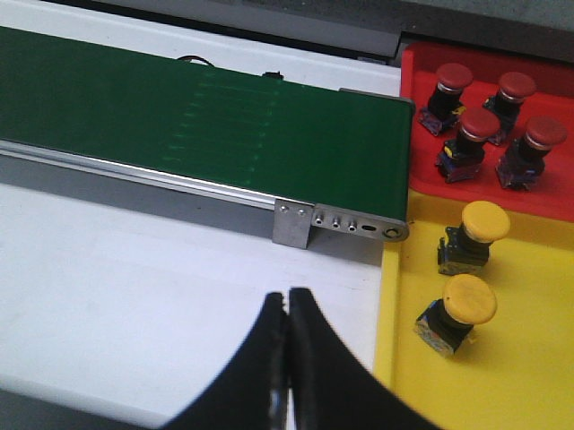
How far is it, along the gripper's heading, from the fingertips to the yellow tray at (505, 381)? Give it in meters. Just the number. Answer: 0.191
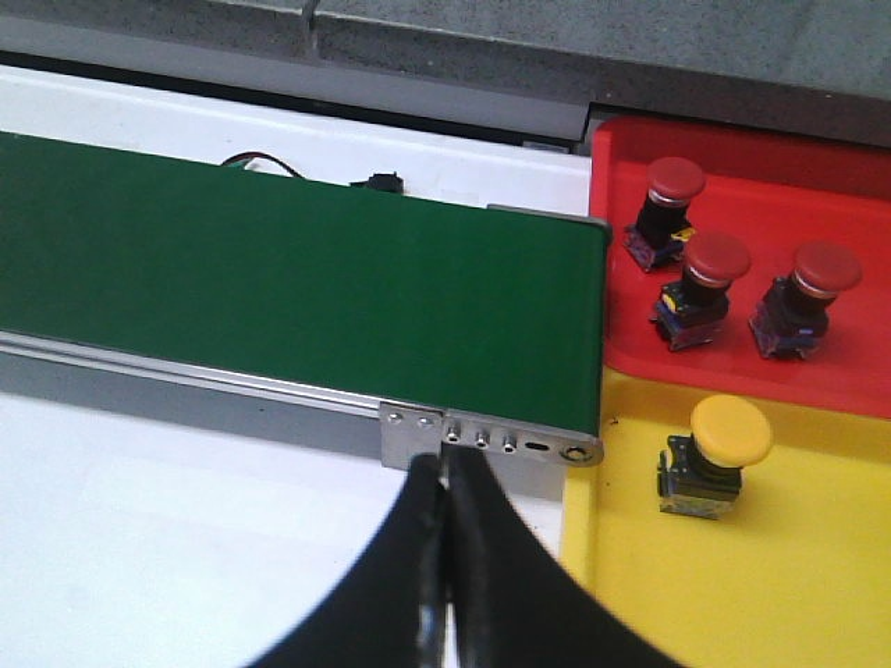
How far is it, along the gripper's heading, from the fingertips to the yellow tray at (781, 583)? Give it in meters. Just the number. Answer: 0.195
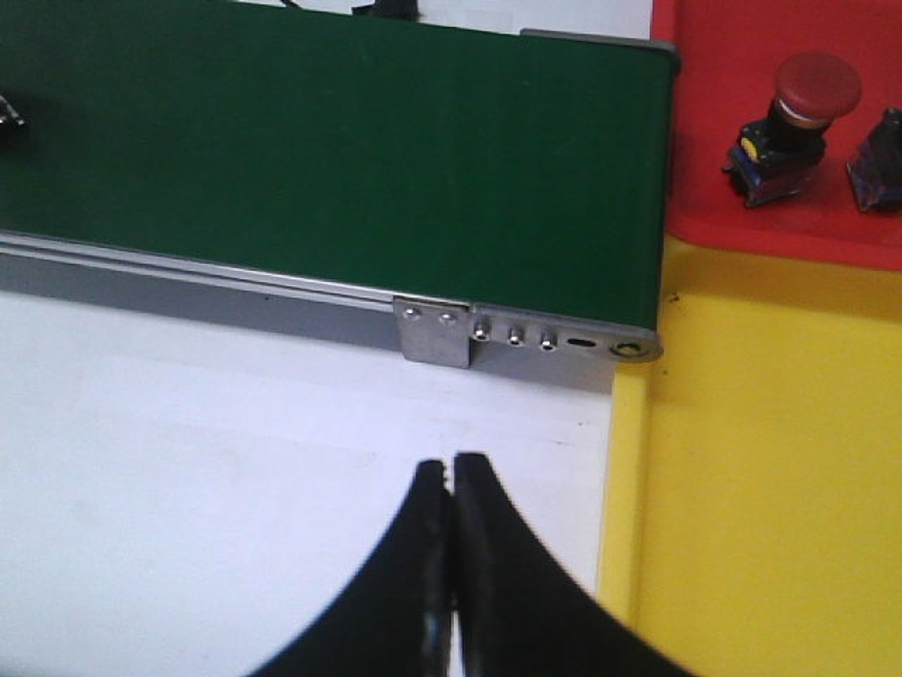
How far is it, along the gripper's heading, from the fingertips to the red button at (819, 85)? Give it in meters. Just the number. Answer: 0.234
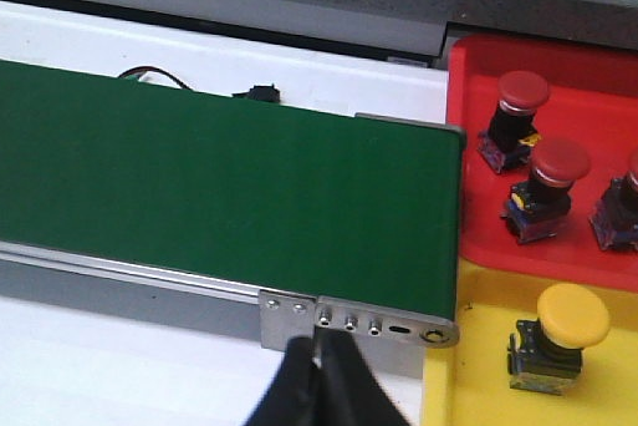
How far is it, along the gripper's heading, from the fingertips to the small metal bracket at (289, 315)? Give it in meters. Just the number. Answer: 0.216
